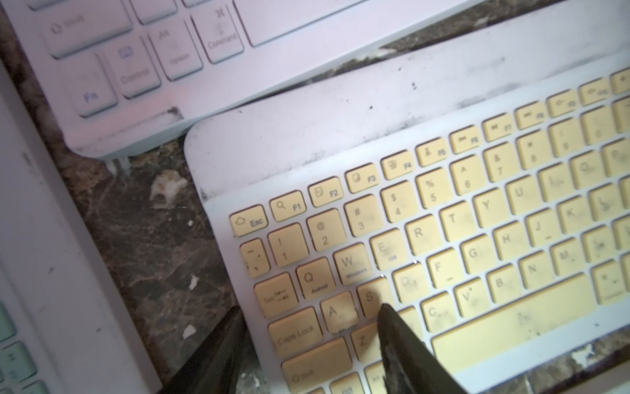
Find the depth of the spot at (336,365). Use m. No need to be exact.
Roughly 0.09 m from the viewpoint.
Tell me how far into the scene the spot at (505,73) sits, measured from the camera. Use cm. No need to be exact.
Depth: 10 cm.
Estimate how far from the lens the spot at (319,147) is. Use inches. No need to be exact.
Somewhere near 4 in.
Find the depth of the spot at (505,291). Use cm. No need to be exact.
It's roughly 10 cm from the lens.
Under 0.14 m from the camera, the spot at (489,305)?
Yes
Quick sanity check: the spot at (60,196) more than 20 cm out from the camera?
No
